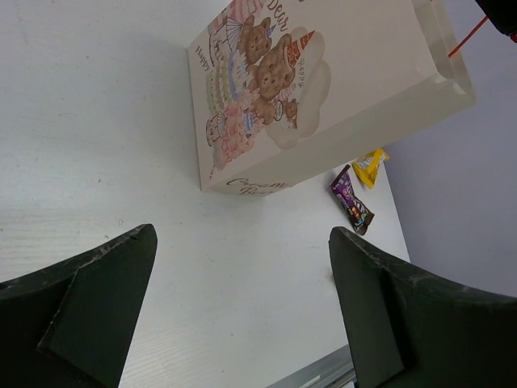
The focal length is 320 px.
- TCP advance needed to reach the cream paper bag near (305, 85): 18.3 cm
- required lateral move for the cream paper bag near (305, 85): Right
